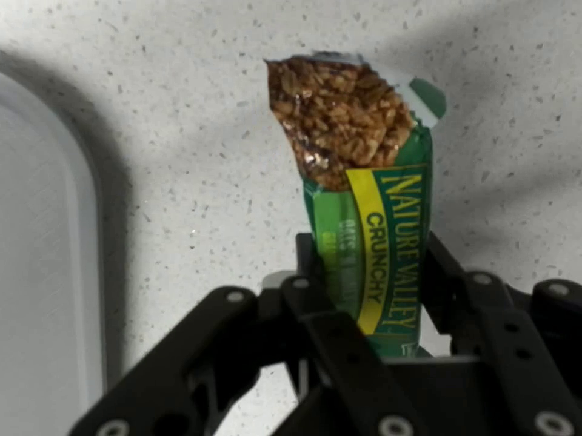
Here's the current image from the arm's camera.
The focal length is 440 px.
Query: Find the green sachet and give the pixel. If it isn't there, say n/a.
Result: <361, 182>
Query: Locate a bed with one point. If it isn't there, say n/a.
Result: n/a
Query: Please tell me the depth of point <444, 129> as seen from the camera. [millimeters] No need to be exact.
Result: Somewhere near 199 mm.
